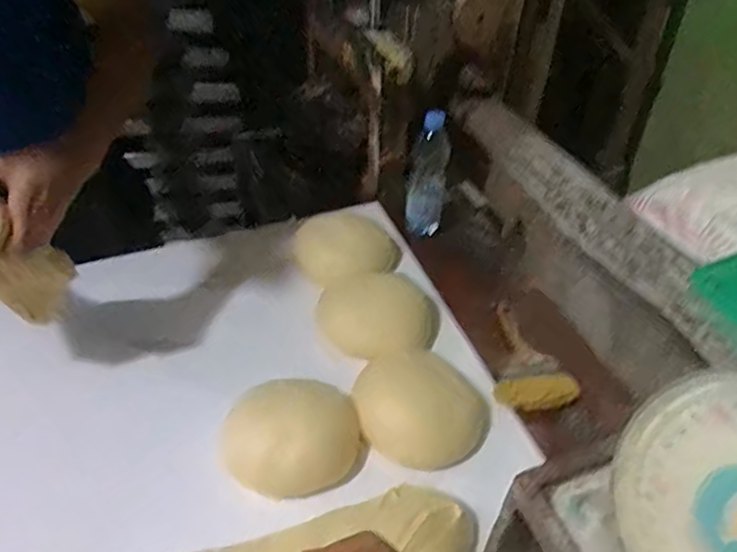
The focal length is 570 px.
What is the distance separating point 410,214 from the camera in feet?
3.484

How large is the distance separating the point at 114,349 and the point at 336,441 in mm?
410

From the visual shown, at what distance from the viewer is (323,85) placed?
4.105 ft

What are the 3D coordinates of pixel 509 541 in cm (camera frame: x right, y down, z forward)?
(17.2, 32.2, 69.8)

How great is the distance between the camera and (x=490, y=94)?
1470mm

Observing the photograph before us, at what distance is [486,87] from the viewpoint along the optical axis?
143.8cm

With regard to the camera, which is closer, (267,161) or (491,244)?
(491,244)

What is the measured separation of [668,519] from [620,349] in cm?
79.2

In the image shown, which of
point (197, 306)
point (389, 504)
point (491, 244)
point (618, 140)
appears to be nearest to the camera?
point (389, 504)

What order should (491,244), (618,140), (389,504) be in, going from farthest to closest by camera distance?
1. (618,140)
2. (491,244)
3. (389,504)

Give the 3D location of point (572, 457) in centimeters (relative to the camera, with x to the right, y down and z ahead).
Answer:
(19.3, 17.1, 54.2)

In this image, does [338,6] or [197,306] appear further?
[338,6]

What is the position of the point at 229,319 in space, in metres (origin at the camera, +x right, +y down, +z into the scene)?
(-0.220, 0.068, 0.908)

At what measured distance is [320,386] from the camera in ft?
2.539

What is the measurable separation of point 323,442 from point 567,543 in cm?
33.6

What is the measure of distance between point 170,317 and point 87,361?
13.8 centimetres

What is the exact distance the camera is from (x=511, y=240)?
54.40 inches

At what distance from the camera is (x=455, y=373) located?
78.0 cm

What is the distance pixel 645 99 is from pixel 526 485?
190.2 cm

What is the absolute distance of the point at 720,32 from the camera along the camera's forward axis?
5.928 feet

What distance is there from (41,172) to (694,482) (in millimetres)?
688

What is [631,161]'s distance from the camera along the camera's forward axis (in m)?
2.128

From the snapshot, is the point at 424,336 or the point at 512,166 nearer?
the point at 424,336
